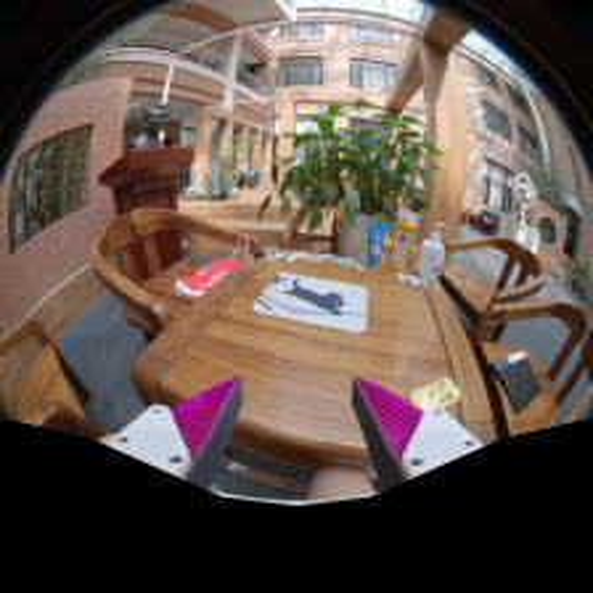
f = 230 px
What is the Euclidean distance between the pale mat at [311, 305] and the dark mouse at [329, 297]?
A. 37 mm B. 65 mm C. 21 mm

B. 65 mm

From point [128, 160], how far is point [387, 313]?
A. 849 mm B. 260 mm C. 1533 mm D. 470 mm

C. 1533 mm

Which sits closer to the camera, the pale mat at [311, 305] or point [467, 324], in this frame?
A. the pale mat at [311, 305] B. point [467, 324]

A. the pale mat at [311, 305]

Depth comparison between point [377, 321] and the dark mouse at [329, 297]: which is farther?
A. point [377, 321] B. the dark mouse at [329, 297]

B. the dark mouse at [329, 297]

Is it more than 580 mm from the camera to point [289, 236]?
A. Yes B. No

A. Yes

Which is the more faraway one, point [128, 160] or point [387, 313]?
A. point [128, 160] B. point [387, 313]

A. point [128, 160]

Compute the depth of point [371, 406] in camera coordinates.
A. 29 mm B. 58 mm C. 117 mm

C. 117 mm

